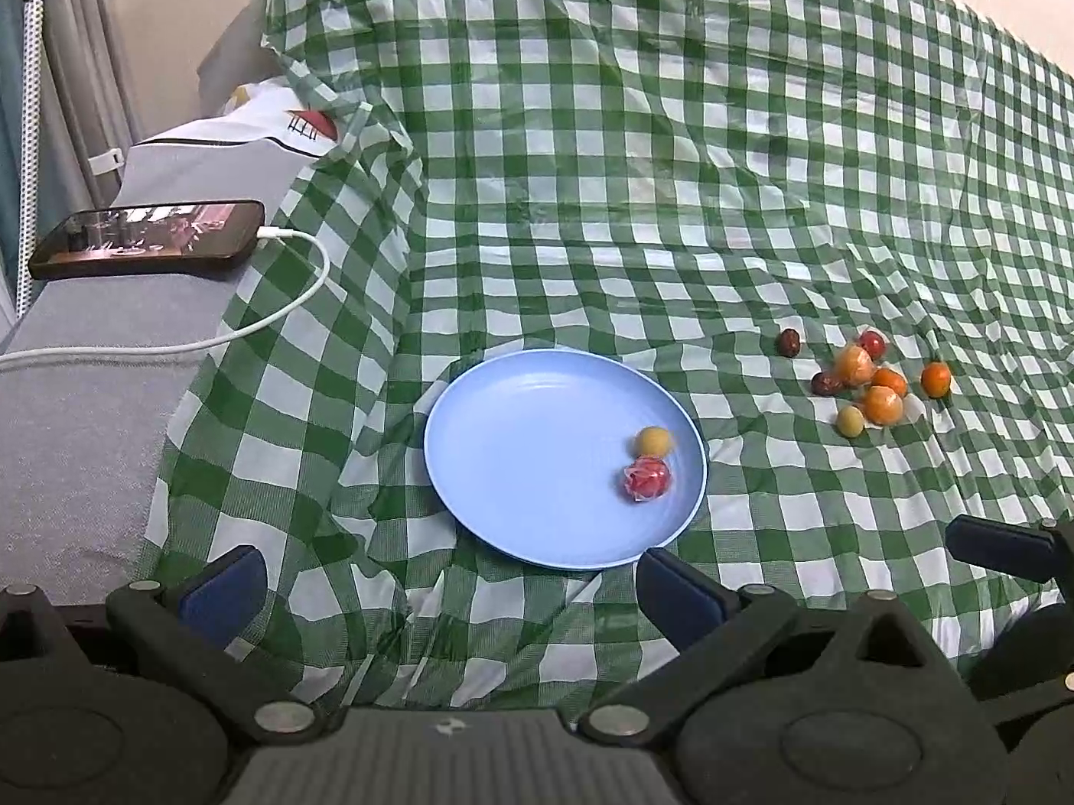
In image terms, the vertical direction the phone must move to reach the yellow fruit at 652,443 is down.
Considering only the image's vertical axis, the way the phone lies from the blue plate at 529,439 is up.
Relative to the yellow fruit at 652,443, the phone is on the left in the image.
